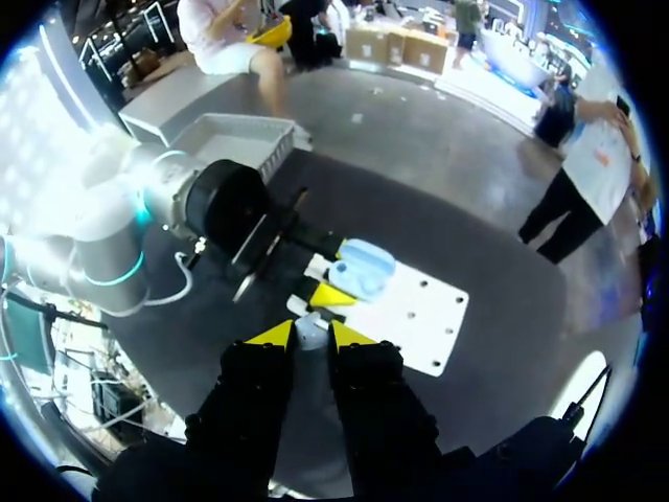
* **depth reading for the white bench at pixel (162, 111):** 27.5 inches.
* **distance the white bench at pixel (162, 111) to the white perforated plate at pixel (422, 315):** 48.8 inches.
